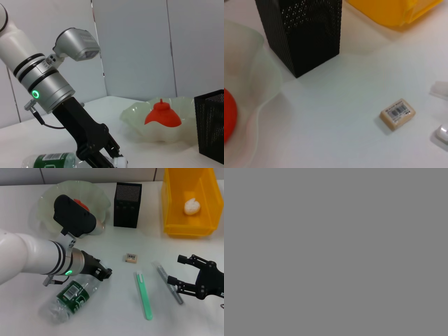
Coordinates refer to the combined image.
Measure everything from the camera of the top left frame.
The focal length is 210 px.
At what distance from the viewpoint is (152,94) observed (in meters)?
0.822

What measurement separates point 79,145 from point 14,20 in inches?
25.31

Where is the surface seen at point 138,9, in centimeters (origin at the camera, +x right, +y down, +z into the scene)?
(8.8, -27.1, 77.2)

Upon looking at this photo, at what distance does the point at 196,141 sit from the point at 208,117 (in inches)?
4.20

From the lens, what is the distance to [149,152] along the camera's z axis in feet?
1.439

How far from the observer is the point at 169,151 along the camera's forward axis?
1.417 feet

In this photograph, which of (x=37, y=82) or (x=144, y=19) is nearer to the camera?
(x=37, y=82)

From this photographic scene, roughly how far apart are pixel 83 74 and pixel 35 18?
29.9cm

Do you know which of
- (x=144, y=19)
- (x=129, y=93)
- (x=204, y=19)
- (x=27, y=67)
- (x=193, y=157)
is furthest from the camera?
(x=129, y=93)

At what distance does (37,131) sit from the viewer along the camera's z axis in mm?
683

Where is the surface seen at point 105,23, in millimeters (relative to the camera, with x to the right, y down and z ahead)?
(-37, -266, 930)

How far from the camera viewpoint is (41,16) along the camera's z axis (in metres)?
0.845

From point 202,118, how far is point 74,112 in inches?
8.83

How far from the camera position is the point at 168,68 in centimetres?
73.5

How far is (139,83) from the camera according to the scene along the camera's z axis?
862mm

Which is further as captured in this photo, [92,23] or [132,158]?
[92,23]

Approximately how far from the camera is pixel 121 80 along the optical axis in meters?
0.943
